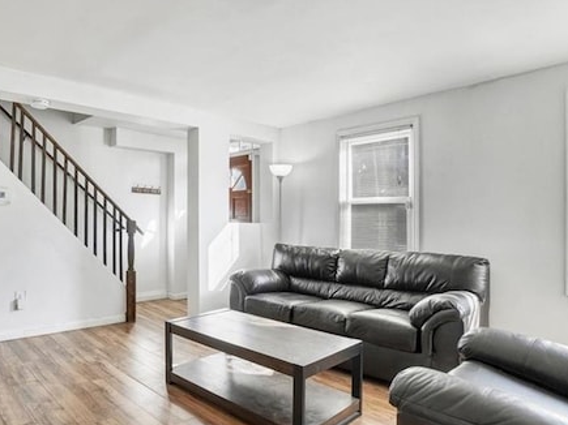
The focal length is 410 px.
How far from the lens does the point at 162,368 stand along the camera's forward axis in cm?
319

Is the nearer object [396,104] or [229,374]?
[229,374]

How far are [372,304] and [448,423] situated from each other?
2.43 m

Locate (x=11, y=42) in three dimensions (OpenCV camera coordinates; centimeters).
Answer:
(-189, -118, 270)

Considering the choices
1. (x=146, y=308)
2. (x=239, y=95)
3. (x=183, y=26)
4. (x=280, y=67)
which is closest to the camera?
(x=183, y=26)

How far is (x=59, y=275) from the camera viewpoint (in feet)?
13.7

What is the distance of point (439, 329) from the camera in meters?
2.97

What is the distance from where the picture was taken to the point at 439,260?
3.74m

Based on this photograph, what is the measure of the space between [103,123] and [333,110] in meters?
2.91

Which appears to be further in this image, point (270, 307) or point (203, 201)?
point (203, 201)

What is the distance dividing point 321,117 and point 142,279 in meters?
3.50

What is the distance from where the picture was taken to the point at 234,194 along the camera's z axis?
6631 millimetres

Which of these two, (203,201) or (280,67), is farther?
(203,201)

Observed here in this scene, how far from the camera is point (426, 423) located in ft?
4.80

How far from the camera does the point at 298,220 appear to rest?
5.29m

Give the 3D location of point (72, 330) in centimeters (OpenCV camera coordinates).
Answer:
(-231, 129, 417)

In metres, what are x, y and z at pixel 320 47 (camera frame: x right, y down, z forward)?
(0.24, -1.17, 3.06)

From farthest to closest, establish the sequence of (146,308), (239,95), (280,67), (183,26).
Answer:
(146,308)
(239,95)
(280,67)
(183,26)

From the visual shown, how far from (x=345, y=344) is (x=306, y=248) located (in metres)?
2.13

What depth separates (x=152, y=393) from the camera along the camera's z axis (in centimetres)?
270

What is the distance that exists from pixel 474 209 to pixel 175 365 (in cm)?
297

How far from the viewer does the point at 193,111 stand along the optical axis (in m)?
4.53

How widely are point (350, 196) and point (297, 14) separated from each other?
2.58 meters
